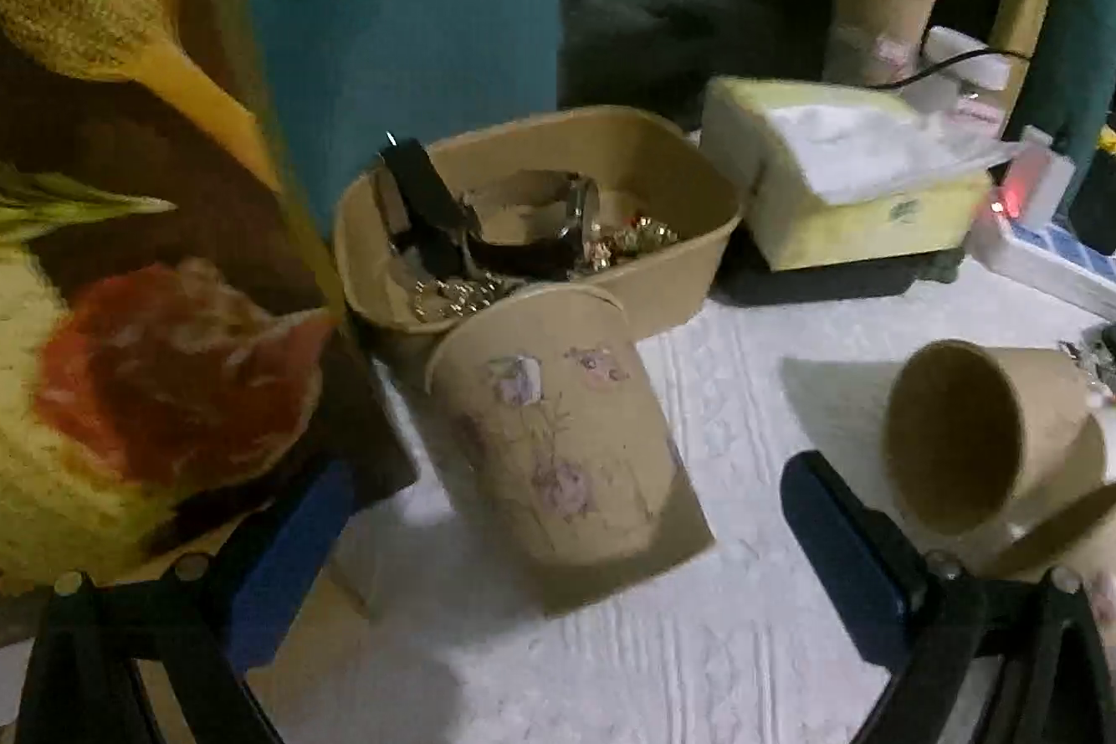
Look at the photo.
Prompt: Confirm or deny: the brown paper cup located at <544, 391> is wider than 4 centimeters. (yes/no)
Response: Yes.

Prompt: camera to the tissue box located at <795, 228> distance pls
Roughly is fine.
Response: About 19 centimeters from the camera.

